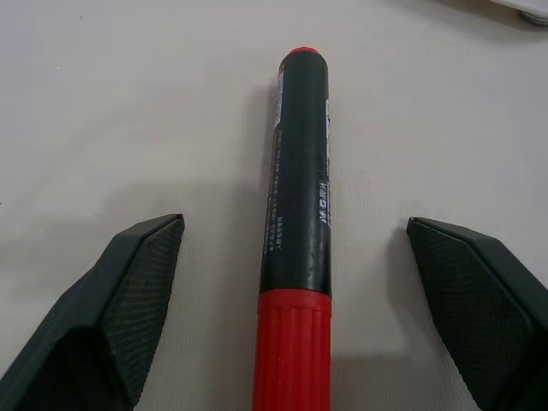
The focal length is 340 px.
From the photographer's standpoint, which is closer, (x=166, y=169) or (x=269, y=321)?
(x=269, y=321)

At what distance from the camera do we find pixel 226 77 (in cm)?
13.3

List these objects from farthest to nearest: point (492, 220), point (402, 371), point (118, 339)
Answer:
point (492, 220) → point (402, 371) → point (118, 339)

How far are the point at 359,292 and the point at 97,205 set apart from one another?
0.08 m

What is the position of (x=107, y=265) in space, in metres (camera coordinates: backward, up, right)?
(-0.065, -0.012, -0.032)

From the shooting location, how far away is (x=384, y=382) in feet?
0.27

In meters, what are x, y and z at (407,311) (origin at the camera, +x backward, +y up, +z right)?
(-0.092, -0.029, 0.036)

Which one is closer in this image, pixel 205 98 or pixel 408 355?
pixel 408 355

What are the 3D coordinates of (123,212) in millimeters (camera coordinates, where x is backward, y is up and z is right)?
(-105, -2, -47)

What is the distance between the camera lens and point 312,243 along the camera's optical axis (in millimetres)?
83

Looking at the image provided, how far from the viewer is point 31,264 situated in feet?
0.32

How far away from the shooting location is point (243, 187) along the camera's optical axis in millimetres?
110

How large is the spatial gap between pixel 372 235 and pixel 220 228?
46mm

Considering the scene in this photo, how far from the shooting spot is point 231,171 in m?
0.11

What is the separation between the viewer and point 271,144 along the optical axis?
119mm

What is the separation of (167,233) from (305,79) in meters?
0.07

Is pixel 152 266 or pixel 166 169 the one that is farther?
pixel 166 169

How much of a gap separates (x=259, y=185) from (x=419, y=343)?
0.212ft

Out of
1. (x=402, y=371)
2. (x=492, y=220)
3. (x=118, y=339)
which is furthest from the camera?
(x=492, y=220)

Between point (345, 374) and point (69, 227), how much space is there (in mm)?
90

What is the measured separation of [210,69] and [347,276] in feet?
0.32

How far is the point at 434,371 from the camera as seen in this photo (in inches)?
3.31

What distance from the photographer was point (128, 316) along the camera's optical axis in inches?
2.56
